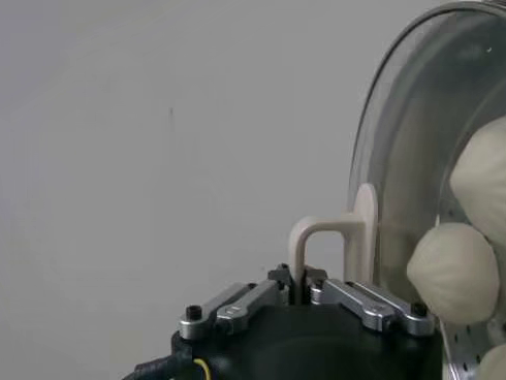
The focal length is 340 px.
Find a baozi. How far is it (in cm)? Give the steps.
Location: (452, 264)
Edges: (423, 298), (491, 252)
Size in the image = √((491 − 423)² + (298 − 252)²) = 82 px
Physical size ≈ 6.2 cm
Distance = focal length × physical size / size in the image = 340 × 6.2 / 82 = 25.7 cm
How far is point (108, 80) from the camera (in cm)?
49.6
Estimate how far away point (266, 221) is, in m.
0.498
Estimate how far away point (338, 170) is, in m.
0.498
